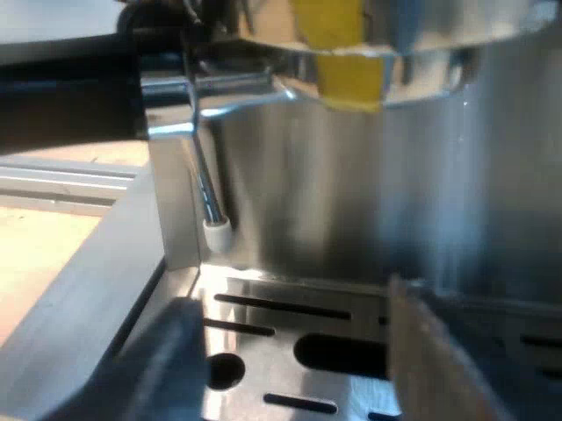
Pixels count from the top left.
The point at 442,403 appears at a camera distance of 9 cm.
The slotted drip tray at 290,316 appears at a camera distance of 25 cm.
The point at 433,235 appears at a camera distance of 24 cm.
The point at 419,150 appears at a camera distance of 22 cm.
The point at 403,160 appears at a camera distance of 22 cm.
